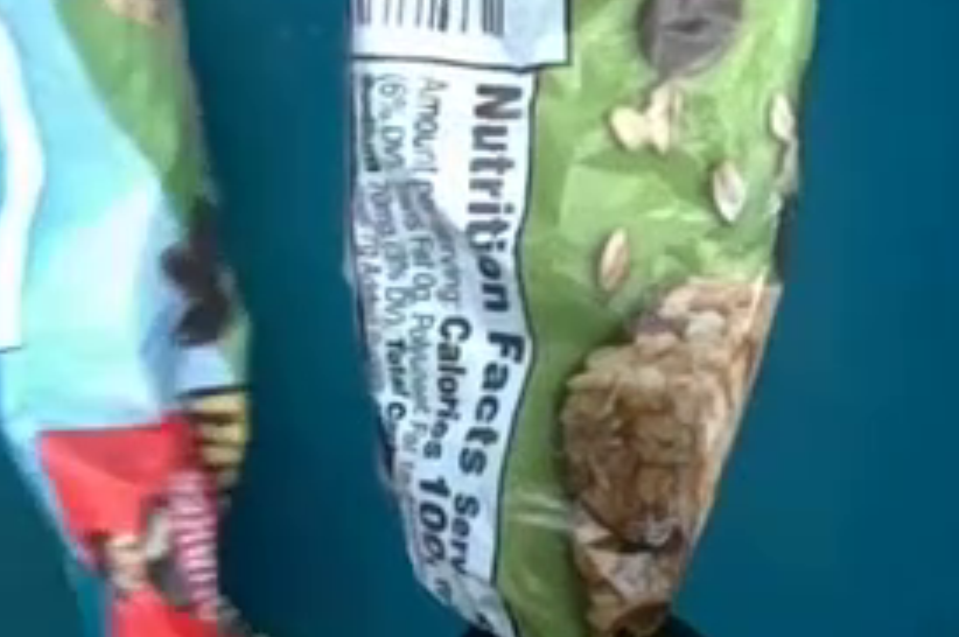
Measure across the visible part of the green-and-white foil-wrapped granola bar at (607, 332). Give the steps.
True size: about 3.0 cm
Edge pixels: (357, 331), (767, 334)
Apparent size = sqrt((767 - 357)^2 + (334 - 331)^2) = 410 px
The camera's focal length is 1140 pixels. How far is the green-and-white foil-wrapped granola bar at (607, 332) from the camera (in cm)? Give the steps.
Distance = focal length * true size / apparent size = 1140 * 3.0 / 410 = 8.3 cm
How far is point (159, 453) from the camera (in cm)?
12.0
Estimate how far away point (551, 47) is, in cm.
7.6
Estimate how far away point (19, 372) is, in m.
0.117
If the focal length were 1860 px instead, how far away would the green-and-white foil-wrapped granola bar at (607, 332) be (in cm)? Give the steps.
Distance = focal length * true size / apparent size = 1860 * 3.0 / 410 = 13.6 cm
